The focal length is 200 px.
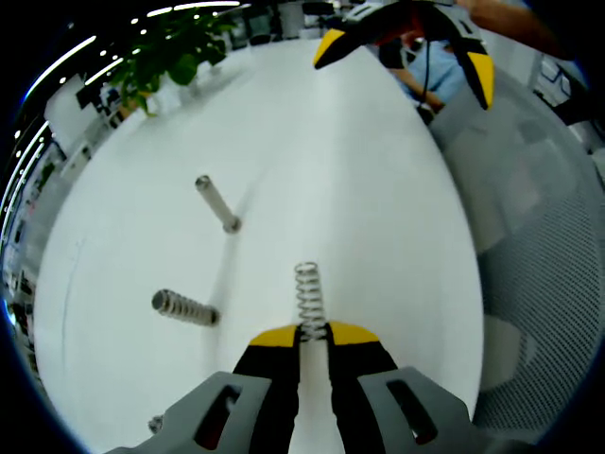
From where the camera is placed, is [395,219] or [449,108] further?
[449,108]

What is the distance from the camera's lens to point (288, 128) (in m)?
0.24

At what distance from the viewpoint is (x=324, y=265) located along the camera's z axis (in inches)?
5.56

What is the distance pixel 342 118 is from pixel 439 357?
28.4cm

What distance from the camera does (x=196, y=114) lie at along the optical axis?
0.32 metres

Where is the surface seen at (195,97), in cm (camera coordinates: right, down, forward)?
(-31.4, -37.0, 39.8)

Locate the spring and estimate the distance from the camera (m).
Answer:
(307, 294), 0.132 m

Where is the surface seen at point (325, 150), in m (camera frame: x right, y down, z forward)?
(0.018, -0.087, 0.205)

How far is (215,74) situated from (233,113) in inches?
21.03

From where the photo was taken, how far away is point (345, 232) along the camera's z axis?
154 millimetres

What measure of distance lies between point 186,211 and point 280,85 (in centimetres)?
33.3

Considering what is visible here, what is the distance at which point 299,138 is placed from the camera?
0.22 m

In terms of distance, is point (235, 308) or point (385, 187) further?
point (385, 187)

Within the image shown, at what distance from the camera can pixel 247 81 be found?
0.39 metres

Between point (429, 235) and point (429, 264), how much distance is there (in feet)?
0.09

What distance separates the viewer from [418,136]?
214 millimetres

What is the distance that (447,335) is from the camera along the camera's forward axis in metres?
0.10

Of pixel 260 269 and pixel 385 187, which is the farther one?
pixel 385 187

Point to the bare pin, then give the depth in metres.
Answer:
(218, 202), 0.136 metres
